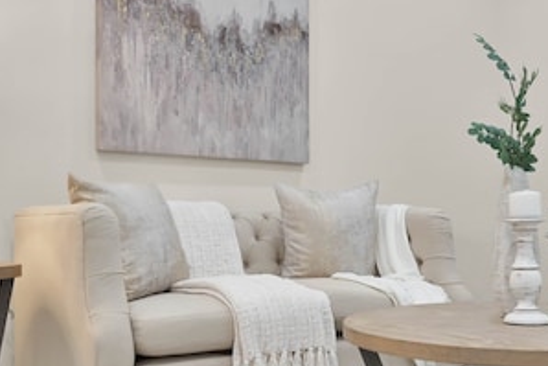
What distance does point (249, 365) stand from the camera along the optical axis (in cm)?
214

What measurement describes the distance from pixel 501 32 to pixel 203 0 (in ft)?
6.73

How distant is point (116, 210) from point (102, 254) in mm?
310

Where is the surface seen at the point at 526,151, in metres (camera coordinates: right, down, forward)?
(0.68, -0.08, 1.84)

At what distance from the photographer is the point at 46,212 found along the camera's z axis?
88.8 inches

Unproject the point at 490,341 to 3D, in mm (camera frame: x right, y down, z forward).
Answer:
(419, 306, 1309)

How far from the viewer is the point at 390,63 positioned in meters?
3.80

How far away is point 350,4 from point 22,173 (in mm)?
1892

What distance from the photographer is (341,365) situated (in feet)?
7.79

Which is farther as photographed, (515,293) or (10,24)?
(10,24)

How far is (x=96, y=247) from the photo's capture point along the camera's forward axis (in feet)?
6.66

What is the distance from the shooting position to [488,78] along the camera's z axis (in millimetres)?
4190

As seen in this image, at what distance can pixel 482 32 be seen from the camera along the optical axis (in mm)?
4234

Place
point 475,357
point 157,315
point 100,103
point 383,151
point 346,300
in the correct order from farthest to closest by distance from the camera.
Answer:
point 383,151 → point 100,103 → point 346,300 → point 157,315 → point 475,357

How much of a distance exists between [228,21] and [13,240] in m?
1.34

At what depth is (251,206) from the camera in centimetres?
325

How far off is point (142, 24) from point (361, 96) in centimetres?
125

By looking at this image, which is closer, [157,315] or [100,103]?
[157,315]

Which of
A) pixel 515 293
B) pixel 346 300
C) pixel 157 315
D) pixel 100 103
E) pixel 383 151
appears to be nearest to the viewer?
pixel 515 293

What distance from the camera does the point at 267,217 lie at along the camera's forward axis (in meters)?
3.05

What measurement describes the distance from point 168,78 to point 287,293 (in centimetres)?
120

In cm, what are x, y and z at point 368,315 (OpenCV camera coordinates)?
(24, 33, 172)
